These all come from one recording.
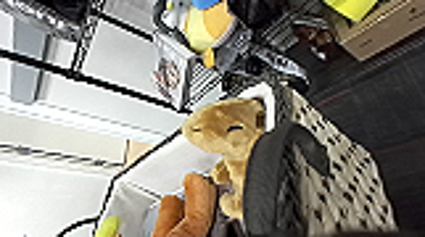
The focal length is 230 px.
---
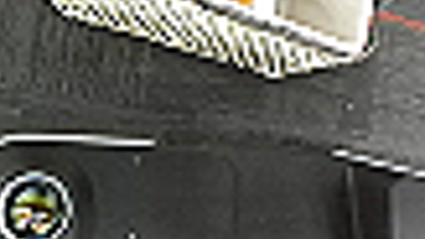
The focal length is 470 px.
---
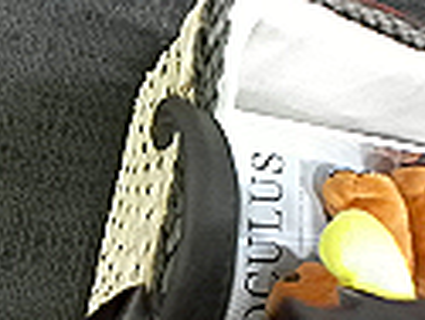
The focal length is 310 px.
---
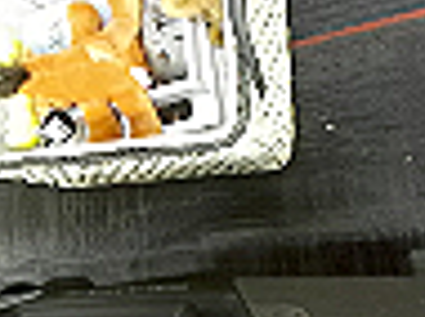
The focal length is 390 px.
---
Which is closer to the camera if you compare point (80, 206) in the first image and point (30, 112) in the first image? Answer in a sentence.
When point (80, 206) in the first image and point (30, 112) in the first image are compared by distance to the camera, the closer is point (30, 112) in the first image.

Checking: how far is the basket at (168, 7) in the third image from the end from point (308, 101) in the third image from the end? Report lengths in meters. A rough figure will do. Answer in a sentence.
A straight line from the basket at (168, 7) in the third image from the end to point (308, 101) in the third image from the end would be 0.4 m long.

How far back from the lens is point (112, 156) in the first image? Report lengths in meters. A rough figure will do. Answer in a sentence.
The distance from the camera to point (112, 156) in the first image is 3.1 m.

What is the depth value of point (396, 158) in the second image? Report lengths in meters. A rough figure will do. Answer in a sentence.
The range from the camera to point (396, 158) in the second image is 0.9 m.

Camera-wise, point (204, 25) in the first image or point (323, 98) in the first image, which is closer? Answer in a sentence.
In the depth comparison of point (204, 25) in the first image and point (323, 98) in the first image, the closer one is point (204, 25) in the first image.

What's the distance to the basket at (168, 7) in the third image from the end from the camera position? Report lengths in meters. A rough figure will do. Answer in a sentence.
The basket at (168, 7) in the third image from the end lies at roughly 0.5 m from the camera.

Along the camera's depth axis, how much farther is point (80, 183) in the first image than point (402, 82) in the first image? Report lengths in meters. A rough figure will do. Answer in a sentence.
The front-to-back separation from point (402, 82) in the first image back to point (80, 183) in the first image is 1.9 m.

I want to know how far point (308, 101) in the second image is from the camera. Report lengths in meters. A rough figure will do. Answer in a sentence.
Point (308, 101) in the second image sits 0.8 m from the camera.

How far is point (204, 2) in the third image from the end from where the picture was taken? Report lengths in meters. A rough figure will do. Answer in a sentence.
The distance from the camera to point (204, 2) in the third image from the end is 0.5 m.

